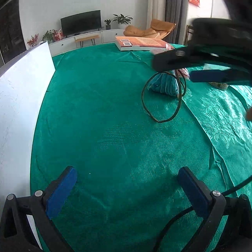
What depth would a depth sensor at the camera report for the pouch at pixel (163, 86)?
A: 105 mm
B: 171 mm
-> B
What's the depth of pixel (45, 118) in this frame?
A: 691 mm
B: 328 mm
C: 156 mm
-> C
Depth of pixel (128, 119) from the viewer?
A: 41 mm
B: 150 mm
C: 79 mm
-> B
